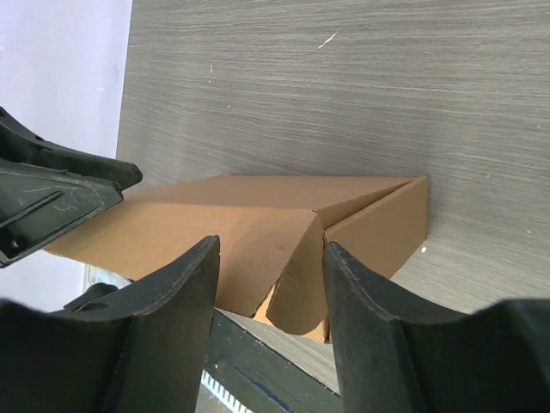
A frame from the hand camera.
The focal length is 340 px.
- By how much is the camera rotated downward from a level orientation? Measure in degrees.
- Around 52°.
